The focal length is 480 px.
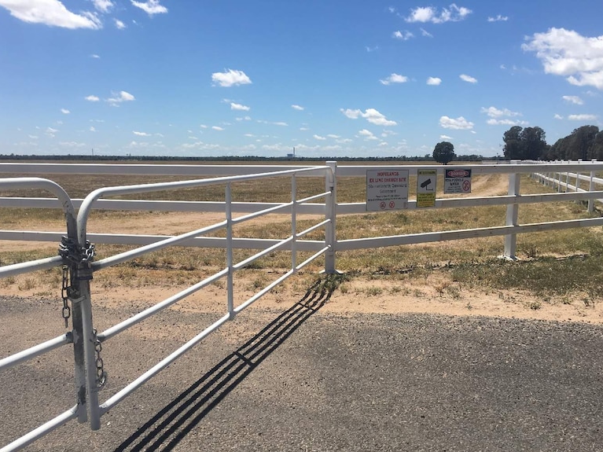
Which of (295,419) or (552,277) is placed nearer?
(295,419)

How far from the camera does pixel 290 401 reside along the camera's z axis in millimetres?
3295

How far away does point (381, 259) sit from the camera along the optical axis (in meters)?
7.91

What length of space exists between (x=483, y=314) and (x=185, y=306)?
125 inches

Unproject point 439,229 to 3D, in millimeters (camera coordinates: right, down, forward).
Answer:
(3394, 97, 11740)

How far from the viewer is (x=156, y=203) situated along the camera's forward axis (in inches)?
284

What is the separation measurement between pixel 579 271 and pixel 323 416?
493 cm

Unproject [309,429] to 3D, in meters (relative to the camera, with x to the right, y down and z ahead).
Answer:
(0.05, 1.25, 2.97)

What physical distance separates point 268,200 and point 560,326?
19695 millimetres

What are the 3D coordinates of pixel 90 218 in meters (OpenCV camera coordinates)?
(-7.11, -0.24, 16.36)

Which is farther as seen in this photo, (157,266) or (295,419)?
(157,266)

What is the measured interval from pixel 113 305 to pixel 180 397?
2379mm

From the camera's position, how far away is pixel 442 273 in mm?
6704

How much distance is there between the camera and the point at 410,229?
12.1 meters

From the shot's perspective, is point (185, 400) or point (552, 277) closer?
point (185, 400)

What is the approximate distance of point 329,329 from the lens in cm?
455

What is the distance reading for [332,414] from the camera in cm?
313

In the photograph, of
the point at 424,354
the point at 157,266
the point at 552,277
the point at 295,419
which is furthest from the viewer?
the point at 157,266

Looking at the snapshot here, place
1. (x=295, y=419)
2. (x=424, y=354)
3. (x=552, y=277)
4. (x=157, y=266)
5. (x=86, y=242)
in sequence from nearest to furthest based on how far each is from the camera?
(x=86, y=242), (x=295, y=419), (x=424, y=354), (x=552, y=277), (x=157, y=266)

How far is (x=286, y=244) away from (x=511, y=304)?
2627 mm

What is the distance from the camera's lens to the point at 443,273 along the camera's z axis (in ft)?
22.0

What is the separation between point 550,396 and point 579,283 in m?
3.11

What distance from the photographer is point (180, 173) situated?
6856 millimetres
